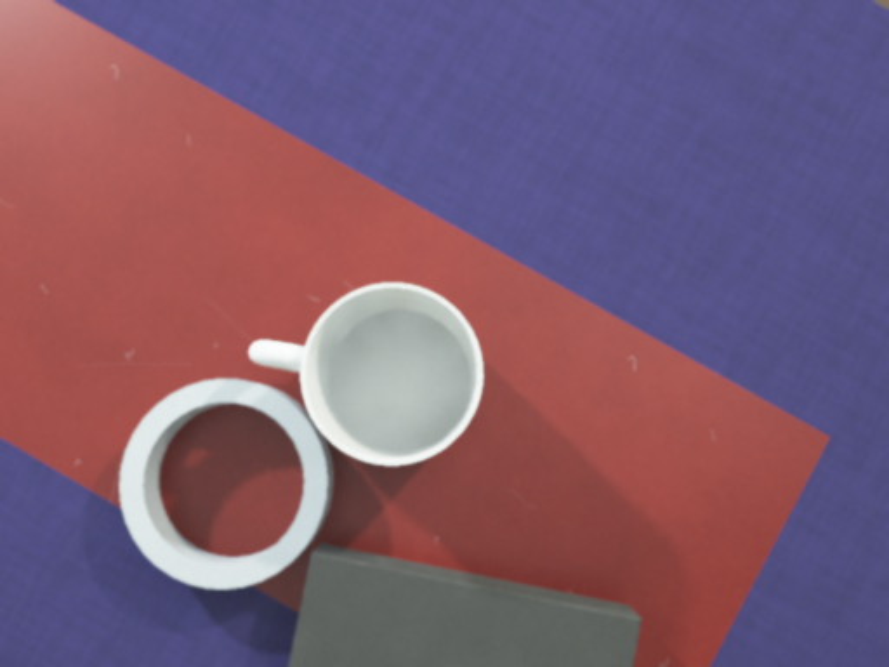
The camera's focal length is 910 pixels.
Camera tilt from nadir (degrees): 5 deg
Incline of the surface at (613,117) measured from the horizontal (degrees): 0 deg
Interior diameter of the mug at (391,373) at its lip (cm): 7 centimeters
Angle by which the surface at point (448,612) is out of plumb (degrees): 90 deg
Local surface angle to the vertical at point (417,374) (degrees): 90 deg
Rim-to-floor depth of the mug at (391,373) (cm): 7 centimeters
